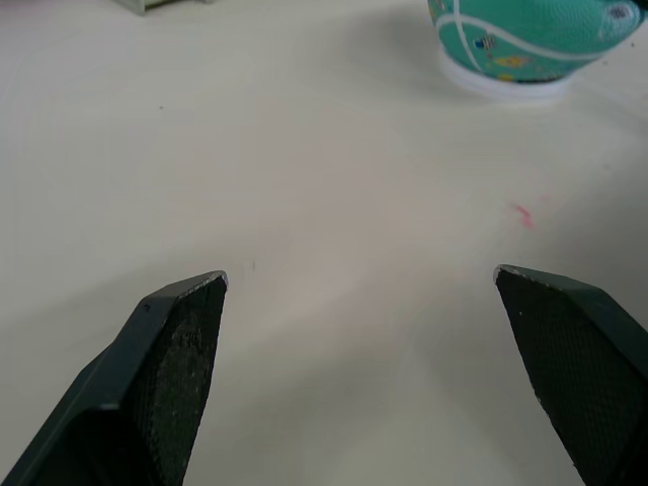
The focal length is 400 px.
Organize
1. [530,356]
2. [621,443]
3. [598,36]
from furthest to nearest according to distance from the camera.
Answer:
1. [598,36]
2. [530,356]
3. [621,443]

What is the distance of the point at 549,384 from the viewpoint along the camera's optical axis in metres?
0.080

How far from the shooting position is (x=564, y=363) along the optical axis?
0.247 feet

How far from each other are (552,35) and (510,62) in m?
0.032

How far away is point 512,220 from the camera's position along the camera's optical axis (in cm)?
21.9

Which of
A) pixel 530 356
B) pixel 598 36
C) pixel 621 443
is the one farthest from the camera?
pixel 598 36

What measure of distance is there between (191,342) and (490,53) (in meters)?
0.299

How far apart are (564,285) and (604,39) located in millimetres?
279

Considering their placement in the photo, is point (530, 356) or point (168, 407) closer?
point (168, 407)

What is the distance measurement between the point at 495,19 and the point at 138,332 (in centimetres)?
29.4

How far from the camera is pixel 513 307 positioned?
0.095m

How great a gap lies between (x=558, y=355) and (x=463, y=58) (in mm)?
288

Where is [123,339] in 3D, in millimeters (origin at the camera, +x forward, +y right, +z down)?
(64, -33, 16)

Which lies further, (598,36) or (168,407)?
(598,36)

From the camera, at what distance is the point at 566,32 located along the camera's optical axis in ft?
0.847

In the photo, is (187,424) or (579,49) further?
(579,49)

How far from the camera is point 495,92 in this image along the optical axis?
0.316 meters

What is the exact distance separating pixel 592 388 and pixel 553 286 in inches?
0.80

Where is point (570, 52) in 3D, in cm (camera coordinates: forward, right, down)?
(27.1, 16.6, -12.8)

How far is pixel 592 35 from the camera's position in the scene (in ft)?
0.870

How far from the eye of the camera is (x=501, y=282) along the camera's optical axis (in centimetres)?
10.2

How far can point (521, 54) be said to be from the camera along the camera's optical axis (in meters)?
0.278

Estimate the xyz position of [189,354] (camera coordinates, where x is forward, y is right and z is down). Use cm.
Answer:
(7.6, -2.6, 2.2)
